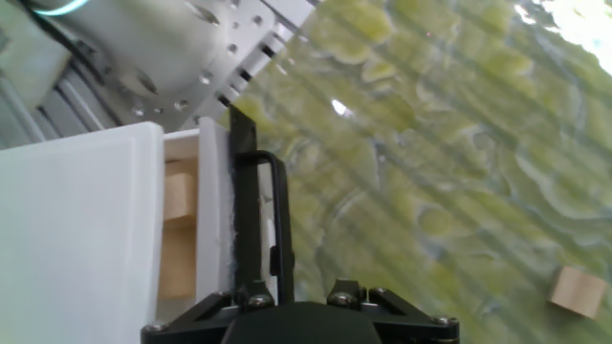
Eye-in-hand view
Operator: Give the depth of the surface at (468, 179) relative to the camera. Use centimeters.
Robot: 40.4 centimeters
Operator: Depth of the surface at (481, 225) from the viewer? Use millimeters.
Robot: 390 millimeters
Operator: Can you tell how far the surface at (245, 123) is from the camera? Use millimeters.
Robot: 313 millimeters
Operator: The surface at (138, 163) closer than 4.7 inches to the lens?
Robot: No
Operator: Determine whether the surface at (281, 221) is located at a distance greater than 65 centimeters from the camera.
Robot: No
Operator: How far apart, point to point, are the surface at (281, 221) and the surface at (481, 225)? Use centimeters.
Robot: 20.3 centimeters
